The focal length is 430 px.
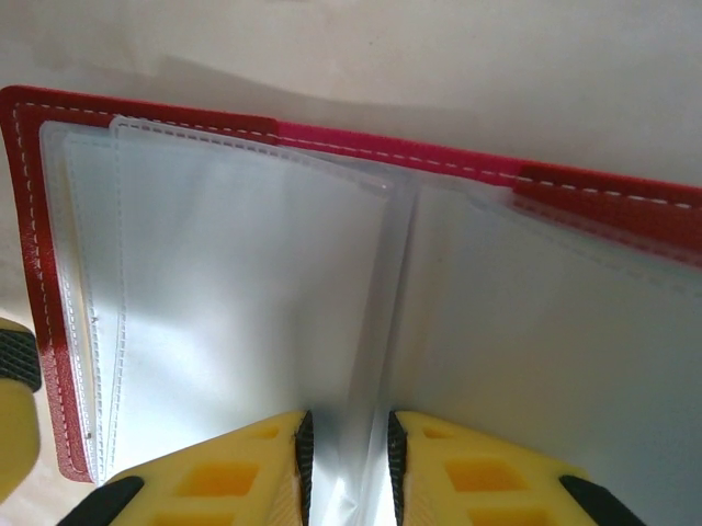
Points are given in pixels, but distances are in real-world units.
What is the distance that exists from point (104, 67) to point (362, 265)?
6.7 centimetres

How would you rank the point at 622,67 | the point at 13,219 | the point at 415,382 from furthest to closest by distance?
the point at 13,219 > the point at 415,382 > the point at 622,67

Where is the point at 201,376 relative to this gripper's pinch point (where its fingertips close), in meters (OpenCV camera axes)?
(-0.034, -0.011, 0.002)

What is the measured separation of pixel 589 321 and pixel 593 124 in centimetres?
3.2

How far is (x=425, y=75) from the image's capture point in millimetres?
70

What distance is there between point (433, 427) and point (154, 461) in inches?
1.90

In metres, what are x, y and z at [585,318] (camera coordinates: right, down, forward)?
(0.040, 0.009, 0.074)

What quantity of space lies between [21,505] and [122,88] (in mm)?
154

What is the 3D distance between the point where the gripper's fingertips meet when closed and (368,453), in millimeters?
6

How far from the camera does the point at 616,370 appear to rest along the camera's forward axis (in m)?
0.074

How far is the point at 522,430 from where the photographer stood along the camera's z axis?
81mm

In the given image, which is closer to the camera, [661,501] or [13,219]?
[661,501]

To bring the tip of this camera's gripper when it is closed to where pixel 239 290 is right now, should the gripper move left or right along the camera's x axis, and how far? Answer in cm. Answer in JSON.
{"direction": "left", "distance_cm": 2.3}

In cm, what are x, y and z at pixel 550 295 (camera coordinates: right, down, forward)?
(3.4, 0.5, 7.4)

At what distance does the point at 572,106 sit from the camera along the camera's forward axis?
65mm

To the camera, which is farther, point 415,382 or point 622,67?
point 415,382

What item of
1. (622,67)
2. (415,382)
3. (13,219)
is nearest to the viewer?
(622,67)

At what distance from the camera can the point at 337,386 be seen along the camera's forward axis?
8.6 centimetres

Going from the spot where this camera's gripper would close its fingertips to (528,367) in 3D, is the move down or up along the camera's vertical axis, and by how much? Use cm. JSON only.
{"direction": "up", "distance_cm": 1.7}

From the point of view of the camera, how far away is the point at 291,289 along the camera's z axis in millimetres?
82

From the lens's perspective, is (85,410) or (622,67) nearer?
(622,67)

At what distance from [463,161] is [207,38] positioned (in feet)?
0.169

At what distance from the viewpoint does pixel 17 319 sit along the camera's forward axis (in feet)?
0.394

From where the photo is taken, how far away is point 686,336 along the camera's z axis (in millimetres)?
70

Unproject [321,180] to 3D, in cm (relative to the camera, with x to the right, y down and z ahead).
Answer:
(-0.5, -1.5, 7.5)

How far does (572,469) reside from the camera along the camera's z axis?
65 millimetres

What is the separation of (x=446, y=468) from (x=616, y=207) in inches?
1.91
